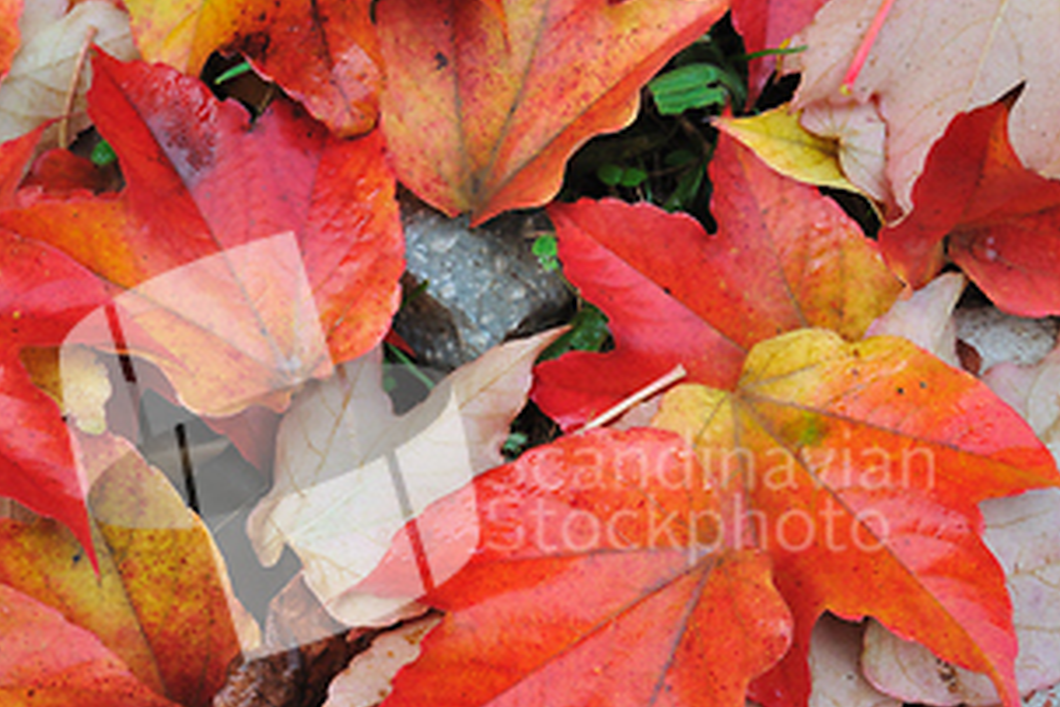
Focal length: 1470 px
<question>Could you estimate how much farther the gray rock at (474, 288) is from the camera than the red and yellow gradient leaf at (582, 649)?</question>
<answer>2 inches</answer>
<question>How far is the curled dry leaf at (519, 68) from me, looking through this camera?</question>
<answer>13 inches</answer>
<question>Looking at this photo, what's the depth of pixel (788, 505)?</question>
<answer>12 inches</answer>
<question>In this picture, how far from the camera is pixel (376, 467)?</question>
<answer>13 inches</answer>
